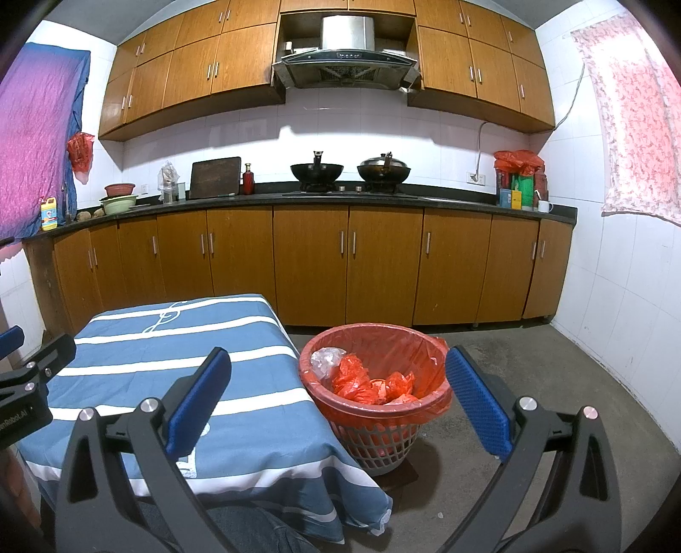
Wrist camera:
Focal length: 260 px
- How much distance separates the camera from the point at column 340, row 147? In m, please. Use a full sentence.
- The estimated depth of the point at column 340, row 147 from the camera is 1.664 m.
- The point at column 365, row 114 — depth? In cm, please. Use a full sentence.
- From where the picture was taken, the point at column 365, row 114 is about 158.9 cm away.
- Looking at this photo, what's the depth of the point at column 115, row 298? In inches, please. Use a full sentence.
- The point at column 115, row 298 sits 50.0 in from the camera.
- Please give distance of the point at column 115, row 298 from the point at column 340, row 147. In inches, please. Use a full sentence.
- As the crow flies, the point at column 115, row 298 to the point at column 340, row 147 is 73.7 in.
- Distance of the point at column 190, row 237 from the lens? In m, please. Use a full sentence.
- Relative to the camera, the point at column 190, row 237 sits at a depth of 1.293 m.
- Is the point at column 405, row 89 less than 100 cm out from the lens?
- No
